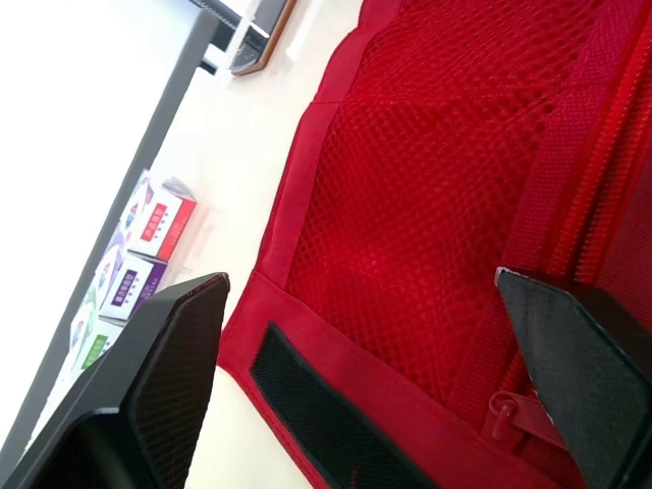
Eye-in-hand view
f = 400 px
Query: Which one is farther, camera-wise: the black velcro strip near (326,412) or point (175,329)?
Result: the black velcro strip near (326,412)
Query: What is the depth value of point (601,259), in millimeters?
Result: 83mm
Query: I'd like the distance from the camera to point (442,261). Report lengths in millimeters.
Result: 113mm
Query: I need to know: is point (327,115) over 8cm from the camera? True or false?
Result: true
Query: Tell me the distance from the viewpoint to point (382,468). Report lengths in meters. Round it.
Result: 0.10m
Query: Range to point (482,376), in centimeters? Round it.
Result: 9cm
